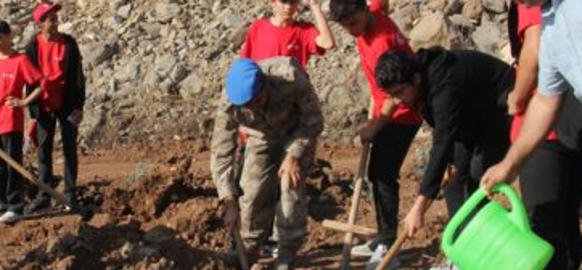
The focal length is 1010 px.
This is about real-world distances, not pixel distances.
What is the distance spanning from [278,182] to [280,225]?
0.28 meters

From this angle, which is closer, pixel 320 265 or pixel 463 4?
pixel 320 265

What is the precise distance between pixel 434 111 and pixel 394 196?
1529mm

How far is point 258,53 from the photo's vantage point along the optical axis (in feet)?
22.8

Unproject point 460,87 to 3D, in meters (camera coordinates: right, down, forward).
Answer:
(0.79, -0.22, 4.84)

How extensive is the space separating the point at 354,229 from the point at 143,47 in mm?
8423

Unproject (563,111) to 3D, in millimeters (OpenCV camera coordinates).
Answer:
(1065, -90, 4112)

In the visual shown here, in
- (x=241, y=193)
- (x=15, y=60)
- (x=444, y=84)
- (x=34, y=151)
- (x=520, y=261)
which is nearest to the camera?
(x=520, y=261)

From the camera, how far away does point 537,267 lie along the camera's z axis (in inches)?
153

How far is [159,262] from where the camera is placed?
5.88 metres

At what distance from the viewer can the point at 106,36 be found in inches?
559

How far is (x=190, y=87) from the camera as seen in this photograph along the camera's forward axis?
41.0 ft

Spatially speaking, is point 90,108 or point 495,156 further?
point 90,108

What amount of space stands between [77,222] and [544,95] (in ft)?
14.5

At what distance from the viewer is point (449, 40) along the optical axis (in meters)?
12.4

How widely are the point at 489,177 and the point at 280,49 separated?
3203 millimetres

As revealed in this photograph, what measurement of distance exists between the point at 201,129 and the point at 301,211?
228 inches

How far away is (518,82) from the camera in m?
4.23

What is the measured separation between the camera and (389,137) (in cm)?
617

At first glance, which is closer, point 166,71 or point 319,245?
point 319,245

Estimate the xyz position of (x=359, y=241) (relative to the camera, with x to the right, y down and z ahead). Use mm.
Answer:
(451, 712, 6799)

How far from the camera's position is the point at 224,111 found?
5.71m

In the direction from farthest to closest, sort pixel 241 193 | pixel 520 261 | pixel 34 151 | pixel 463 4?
pixel 463 4 → pixel 34 151 → pixel 241 193 → pixel 520 261
